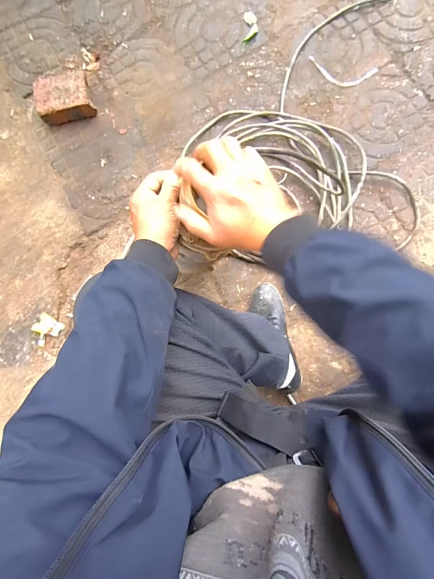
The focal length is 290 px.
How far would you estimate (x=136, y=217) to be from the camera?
1.294ft

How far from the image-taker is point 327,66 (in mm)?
847

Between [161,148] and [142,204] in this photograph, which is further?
[161,148]

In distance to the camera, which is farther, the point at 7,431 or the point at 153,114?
the point at 153,114

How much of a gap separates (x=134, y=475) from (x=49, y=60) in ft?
3.916

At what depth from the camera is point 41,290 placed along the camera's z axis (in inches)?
32.28

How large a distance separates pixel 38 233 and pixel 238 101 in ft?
2.287

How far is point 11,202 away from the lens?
855 mm

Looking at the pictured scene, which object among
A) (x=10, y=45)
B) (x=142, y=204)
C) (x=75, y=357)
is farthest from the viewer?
(x=10, y=45)

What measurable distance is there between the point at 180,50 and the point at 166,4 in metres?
0.171

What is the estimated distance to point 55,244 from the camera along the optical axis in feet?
2.732

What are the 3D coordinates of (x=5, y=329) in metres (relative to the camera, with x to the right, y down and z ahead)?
(-0.592, 0.113, 0.819)

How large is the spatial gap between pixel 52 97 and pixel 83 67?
170 millimetres

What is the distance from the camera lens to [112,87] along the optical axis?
2.913 ft

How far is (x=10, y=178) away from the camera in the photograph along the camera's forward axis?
863 mm

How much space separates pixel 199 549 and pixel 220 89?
1013mm

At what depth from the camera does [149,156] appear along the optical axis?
0.847 meters

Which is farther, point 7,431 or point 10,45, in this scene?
point 10,45

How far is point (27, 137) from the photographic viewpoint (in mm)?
876

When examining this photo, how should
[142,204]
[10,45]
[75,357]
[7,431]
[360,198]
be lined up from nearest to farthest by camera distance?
1. [7,431]
2. [75,357]
3. [142,204]
4. [360,198]
5. [10,45]

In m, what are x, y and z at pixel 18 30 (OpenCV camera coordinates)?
(-0.631, -0.821, 0.928)

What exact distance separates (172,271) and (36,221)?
2.166 ft

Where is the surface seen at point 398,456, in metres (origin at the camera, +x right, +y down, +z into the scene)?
(0.124, 0.113, 0.199)
